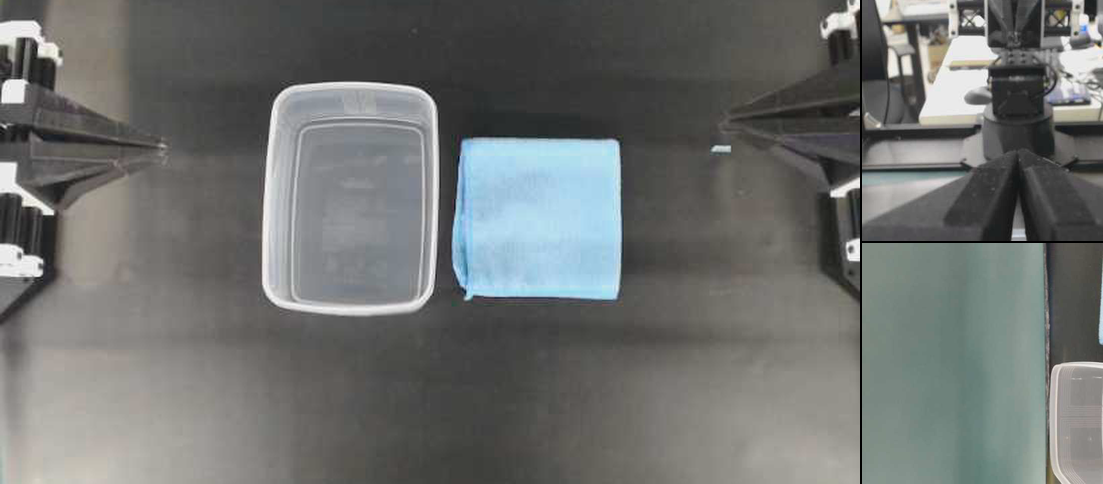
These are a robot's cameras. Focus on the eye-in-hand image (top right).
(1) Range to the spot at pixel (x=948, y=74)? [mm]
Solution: ~1345 millimeters.
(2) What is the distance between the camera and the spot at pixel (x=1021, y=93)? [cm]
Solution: ~70.1 centimeters.
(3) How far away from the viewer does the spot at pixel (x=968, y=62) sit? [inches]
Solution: ~55.1 inches.
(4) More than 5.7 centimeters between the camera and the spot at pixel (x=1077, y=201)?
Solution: Yep.
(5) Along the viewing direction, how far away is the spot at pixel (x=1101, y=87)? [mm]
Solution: ~1172 millimeters.
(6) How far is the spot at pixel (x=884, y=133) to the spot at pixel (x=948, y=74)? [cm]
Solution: ~46.5 centimeters.
